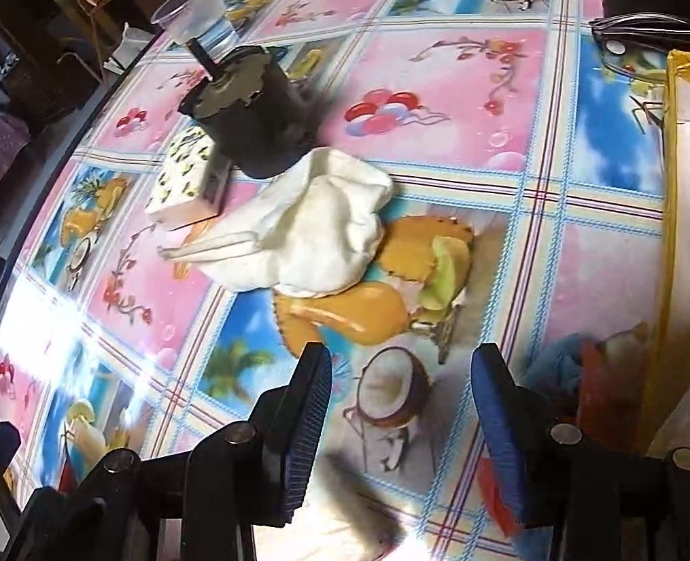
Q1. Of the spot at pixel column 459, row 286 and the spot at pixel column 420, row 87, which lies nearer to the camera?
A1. The spot at pixel column 459, row 286.

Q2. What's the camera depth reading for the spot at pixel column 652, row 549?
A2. 5 cm.

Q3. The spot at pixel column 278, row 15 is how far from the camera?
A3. 37 cm.

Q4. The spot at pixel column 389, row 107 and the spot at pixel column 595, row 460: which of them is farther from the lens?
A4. The spot at pixel column 389, row 107.

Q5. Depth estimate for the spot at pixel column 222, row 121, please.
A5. 21 cm.

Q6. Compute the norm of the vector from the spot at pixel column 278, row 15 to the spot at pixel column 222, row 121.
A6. 24 cm.

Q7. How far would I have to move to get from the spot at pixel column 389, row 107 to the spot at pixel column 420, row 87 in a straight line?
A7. 2 cm.

